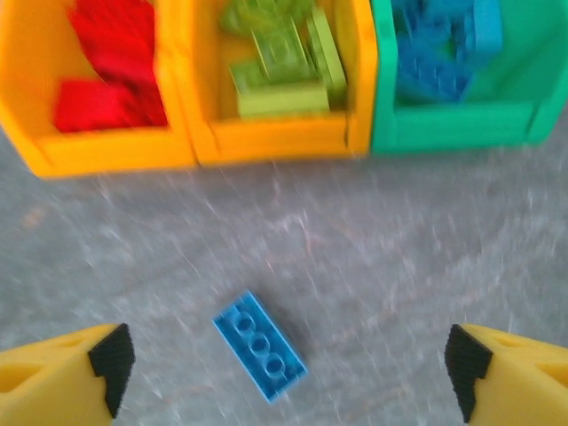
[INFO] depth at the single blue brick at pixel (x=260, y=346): 224 mm
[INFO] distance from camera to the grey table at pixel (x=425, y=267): 250 mm
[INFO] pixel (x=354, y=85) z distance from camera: 224 mm
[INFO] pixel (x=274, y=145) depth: 237 mm
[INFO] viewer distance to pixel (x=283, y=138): 235 mm
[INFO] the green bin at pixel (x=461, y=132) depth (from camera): 231 mm
